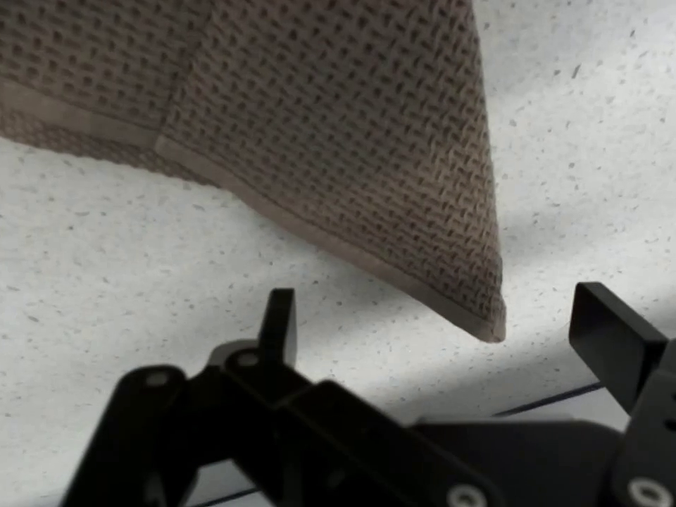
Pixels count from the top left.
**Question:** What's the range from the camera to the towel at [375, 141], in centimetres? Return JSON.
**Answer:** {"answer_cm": 14.1}

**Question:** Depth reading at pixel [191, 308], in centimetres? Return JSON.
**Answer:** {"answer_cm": 22.4}

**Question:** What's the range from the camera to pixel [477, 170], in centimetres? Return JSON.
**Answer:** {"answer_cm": 15.1}

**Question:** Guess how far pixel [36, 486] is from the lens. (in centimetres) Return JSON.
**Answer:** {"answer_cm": 32.8}

